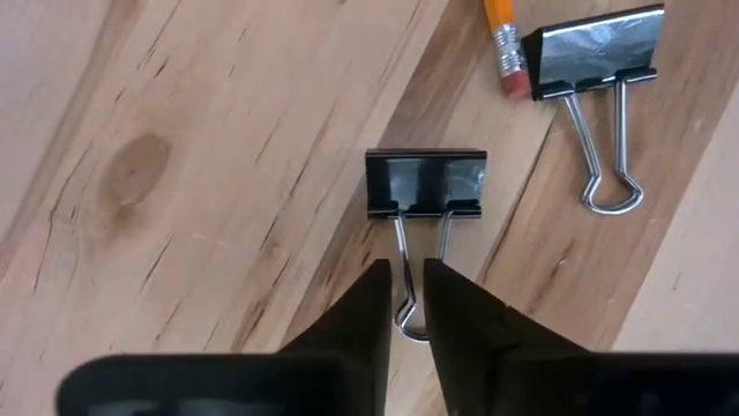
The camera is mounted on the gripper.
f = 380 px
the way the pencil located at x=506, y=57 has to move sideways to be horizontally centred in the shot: left.
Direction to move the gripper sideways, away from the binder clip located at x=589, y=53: left.
